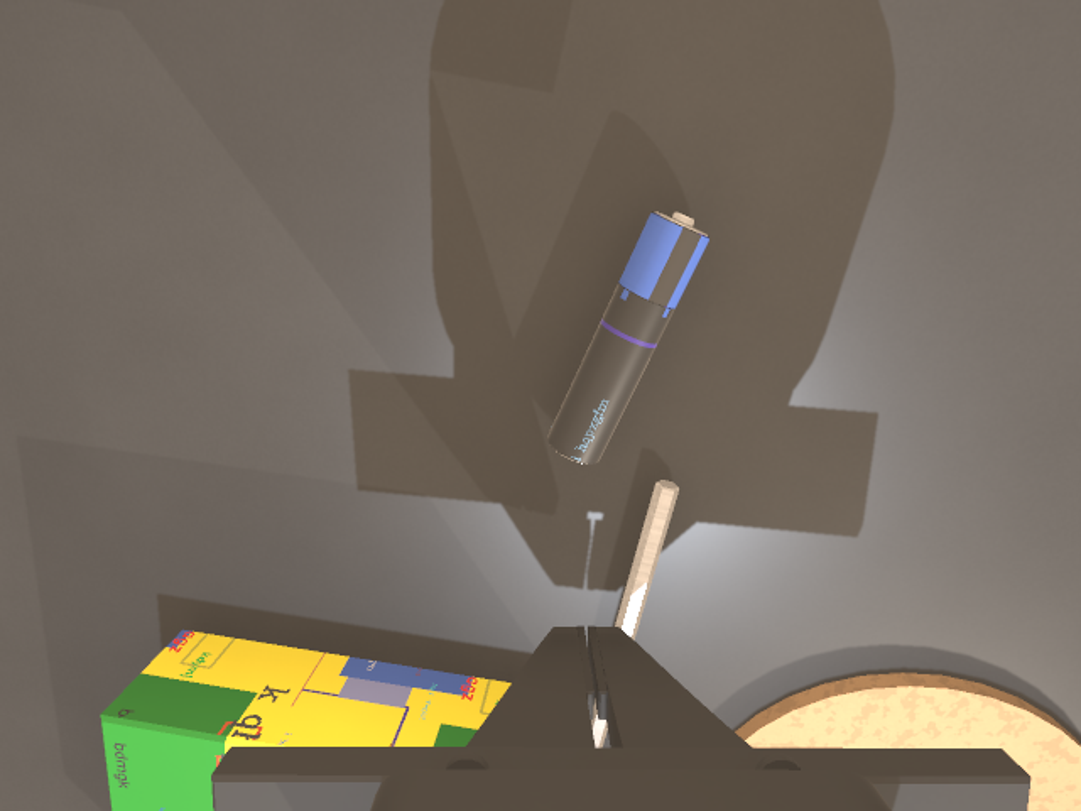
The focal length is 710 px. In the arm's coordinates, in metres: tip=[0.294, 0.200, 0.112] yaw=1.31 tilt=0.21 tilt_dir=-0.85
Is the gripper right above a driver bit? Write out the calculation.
Driver bit: at (642, 573)
Going straight down, the gripper lands at: (588, 598)
Offset right in the picture ~ 0.010 m
Offset up in the picture ~ 0.009 m
Picture right, in the arm's axes = (cos(yaw), sin(yaw)) = (cos(1.31), sin(1.31)) = (0.258, 0.966)
Picture up, in the arm's axes = (-sin(yaw), cos(yaw)) = (-0.966, 0.258)
Move = offset right * picture right + offset up * picture up = 0.010 * (0.258, 0.966) + 0.009 * (-0.966, 0.258) = (-0.006, 0.012) m
Target = tip + move = (0.294, 0.200) + (-0.006, 0.012) = (0.288, 0.212) m
Length of the move = sqrt((-0.006)**2 + 0.012**2) = 0.013 m
Lined up (within 0.02 m)? 0.013 < 0.02, so yes
